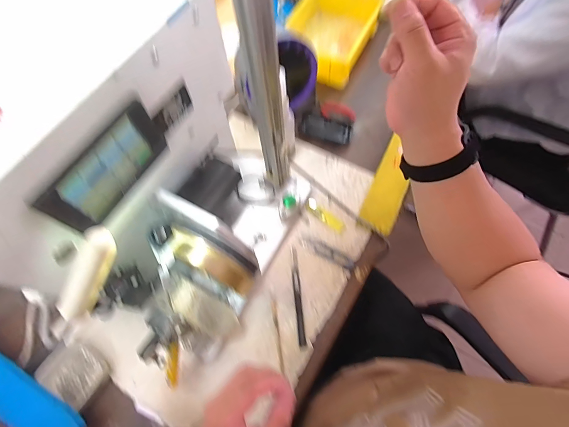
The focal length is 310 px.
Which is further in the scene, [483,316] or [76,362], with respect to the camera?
[76,362]

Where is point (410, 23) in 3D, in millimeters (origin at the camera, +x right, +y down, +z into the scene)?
(107, -161, 262)

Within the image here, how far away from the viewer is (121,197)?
35.1 centimetres

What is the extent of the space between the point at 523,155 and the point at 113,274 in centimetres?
100.6

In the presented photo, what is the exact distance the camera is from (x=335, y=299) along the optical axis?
1.689ft

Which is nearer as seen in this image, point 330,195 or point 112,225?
point 112,225

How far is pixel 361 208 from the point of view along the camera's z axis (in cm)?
57.0

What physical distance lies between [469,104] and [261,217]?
2.172 feet

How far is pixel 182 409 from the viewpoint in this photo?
17.83 inches

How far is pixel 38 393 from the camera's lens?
1.453ft

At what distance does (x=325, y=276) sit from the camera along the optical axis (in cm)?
53.3

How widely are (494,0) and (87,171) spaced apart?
1.016 meters

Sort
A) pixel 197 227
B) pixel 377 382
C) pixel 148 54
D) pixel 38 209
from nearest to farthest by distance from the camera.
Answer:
pixel 38 209 < pixel 148 54 < pixel 197 227 < pixel 377 382

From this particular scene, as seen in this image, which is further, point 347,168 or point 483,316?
point 347,168

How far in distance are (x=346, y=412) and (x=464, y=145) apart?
15.95 inches

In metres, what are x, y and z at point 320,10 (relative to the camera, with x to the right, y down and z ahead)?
(0.090, -0.513, 0.780)

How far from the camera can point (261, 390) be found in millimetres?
315

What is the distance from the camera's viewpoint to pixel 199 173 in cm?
50.7

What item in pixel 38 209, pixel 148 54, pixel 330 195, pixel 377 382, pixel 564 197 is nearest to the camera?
pixel 38 209

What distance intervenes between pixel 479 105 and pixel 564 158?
0.823ft

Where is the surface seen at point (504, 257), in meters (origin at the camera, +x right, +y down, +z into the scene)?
(0.252, 0.051, 0.354)

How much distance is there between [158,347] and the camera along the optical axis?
385mm
